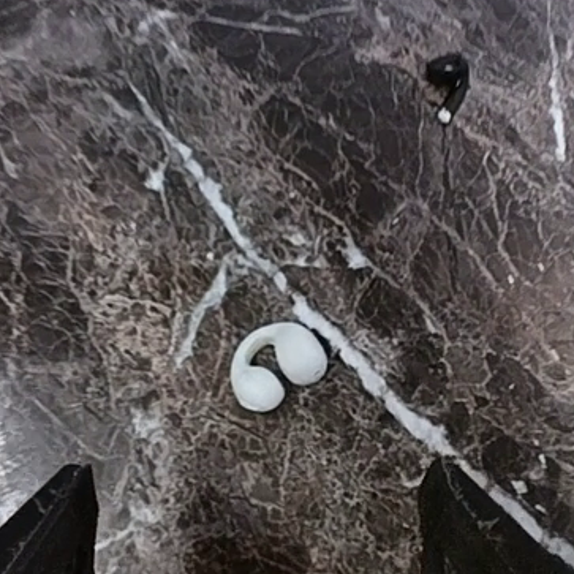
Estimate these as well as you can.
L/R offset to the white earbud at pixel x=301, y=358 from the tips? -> right by 1 cm
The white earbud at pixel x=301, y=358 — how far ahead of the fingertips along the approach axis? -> 5 cm
